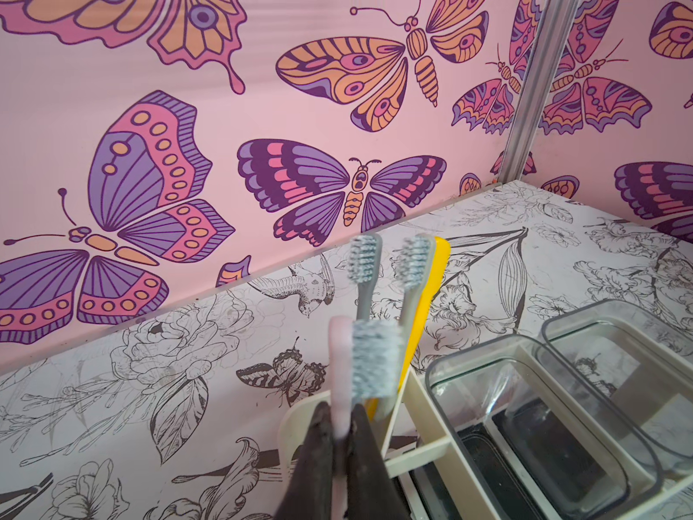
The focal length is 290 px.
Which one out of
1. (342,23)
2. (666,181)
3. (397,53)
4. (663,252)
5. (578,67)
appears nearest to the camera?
(342,23)

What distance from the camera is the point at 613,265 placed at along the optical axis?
15.77 inches

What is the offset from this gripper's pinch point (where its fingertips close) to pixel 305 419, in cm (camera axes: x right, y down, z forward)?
(-1.8, 2.1, 4.2)

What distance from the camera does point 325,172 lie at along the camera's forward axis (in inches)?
16.34

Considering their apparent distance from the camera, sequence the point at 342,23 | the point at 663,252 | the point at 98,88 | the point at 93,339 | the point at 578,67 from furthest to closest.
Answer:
the point at 578,67
the point at 663,252
the point at 342,23
the point at 93,339
the point at 98,88

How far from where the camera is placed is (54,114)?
0.805 feet

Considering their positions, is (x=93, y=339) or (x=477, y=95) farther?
(x=477, y=95)

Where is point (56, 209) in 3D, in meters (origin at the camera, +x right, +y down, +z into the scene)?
(-0.278, -0.046, 0.274)

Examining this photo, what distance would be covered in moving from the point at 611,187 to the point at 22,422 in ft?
2.750

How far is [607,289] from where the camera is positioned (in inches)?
14.36

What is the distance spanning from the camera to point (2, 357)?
0.987 ft

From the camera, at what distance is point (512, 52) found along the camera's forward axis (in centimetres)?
50.9

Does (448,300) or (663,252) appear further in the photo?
(663,252)

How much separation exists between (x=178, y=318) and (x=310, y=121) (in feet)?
0.902

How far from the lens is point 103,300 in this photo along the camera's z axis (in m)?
0.332

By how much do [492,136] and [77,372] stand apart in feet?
2.337

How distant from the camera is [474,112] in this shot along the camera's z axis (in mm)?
523

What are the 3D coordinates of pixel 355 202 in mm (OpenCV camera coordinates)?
(14, -87, 469)

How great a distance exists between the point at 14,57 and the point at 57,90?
0.094 feet

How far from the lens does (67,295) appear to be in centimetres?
31.1

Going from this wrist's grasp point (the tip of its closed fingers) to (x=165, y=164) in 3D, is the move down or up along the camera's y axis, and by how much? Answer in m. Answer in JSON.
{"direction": "up", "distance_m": 0.144}

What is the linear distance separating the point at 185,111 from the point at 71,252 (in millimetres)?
180

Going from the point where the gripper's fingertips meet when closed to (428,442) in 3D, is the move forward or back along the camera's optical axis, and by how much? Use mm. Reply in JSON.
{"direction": "forward", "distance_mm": 40}

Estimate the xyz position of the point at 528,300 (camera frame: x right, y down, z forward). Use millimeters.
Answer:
(216, 45, 352)

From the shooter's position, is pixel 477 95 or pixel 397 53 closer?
pixel 397 53

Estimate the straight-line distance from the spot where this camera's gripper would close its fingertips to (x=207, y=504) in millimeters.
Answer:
179

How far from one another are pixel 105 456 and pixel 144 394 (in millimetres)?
48
